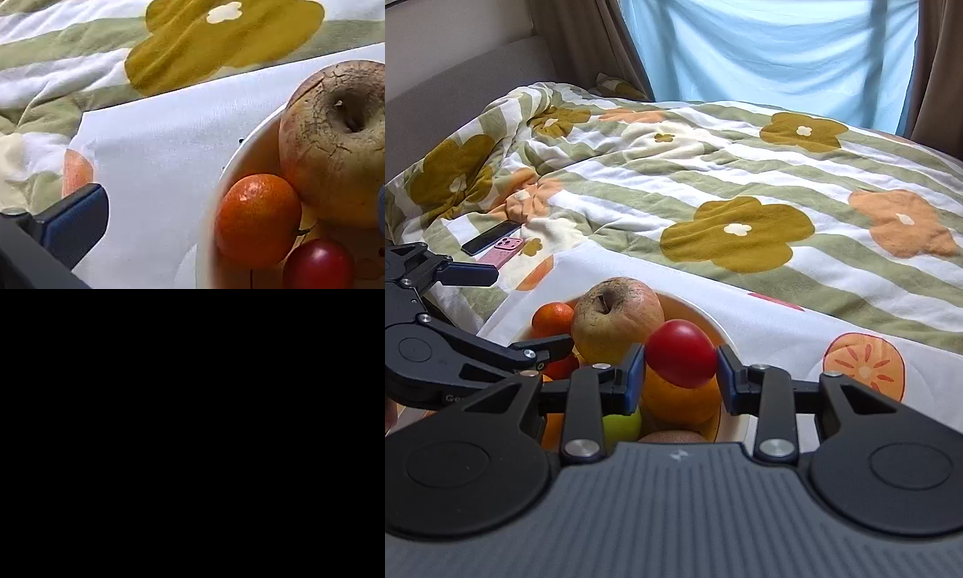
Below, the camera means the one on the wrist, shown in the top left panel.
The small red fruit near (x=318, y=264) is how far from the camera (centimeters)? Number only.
17
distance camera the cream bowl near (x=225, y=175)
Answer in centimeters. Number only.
20
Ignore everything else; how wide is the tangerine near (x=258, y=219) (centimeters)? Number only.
3
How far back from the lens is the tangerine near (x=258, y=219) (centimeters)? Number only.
17
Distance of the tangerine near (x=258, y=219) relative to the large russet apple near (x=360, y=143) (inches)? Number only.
2
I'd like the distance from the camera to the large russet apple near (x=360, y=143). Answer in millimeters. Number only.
172
